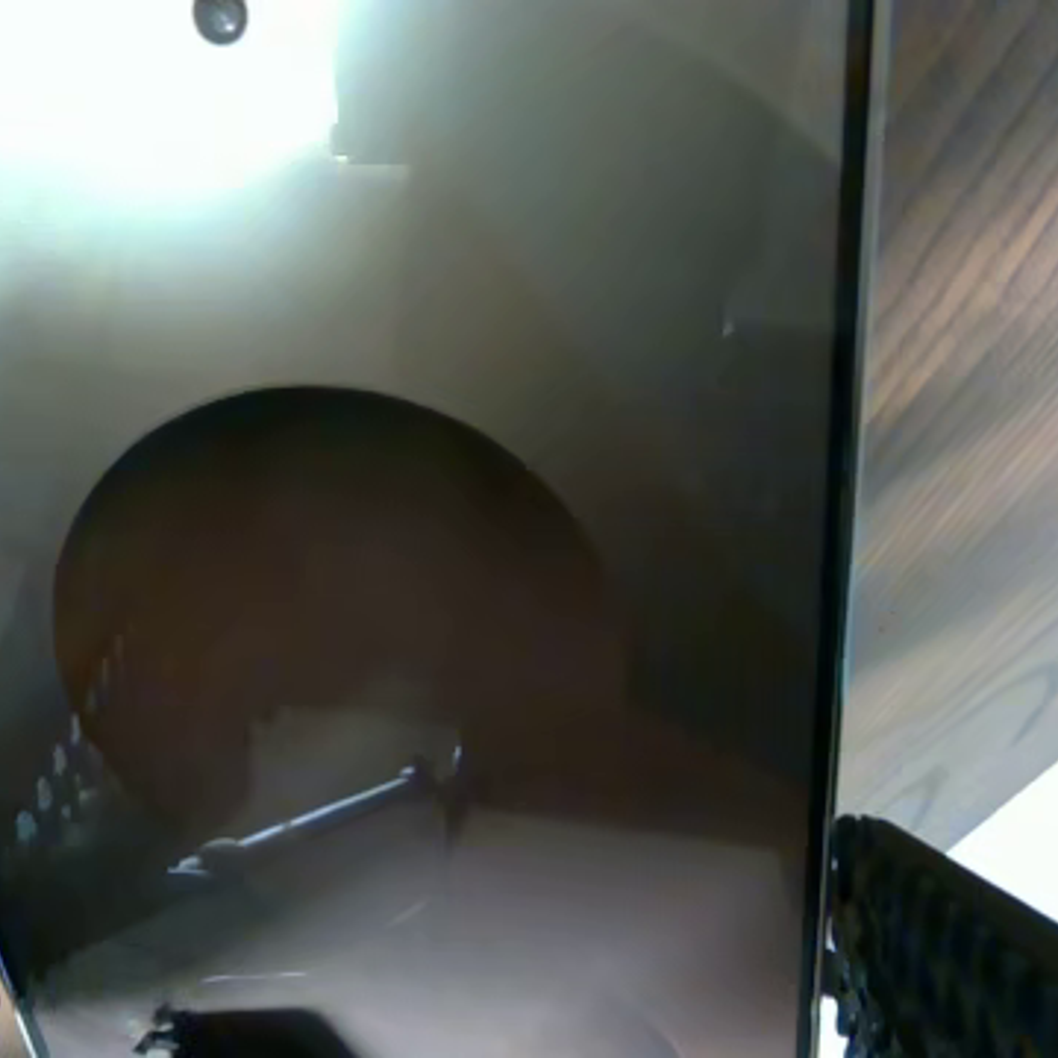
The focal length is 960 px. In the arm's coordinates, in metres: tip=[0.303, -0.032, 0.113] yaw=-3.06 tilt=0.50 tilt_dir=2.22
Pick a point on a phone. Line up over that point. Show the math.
Phone: pixel (304, 312)
Where the gripper would land: (431, 868)
Error right in the picture ≈ -0.003 m
Error up in the picture ≈ 0.051 m
Picture right, in the arm's axes = (cos(yaw), sin(yaw)) = (cos(-3.06), sin(-3.06)) = (-0.997, -0.082)
Picture up, in the arm's axes = (-sin(yaw), cos(yaw)) = (0.082, -0.997)
Move = error right × picture right + error up × picture up = -0.003 × (-0.997, -0.082) + 0.051 × (0.082, -0.997) = (0.007, -0.051) m
Goal = tip + move = (0.303, -0.032) + (0.007, -0.051) = (0.310, -0.083) m
Length of the move = √(0.007² + (-0.051)²) = 0.051 m
Lined up to begin with (within 0.02 m)? 0.051 ≥ 0.02, so no
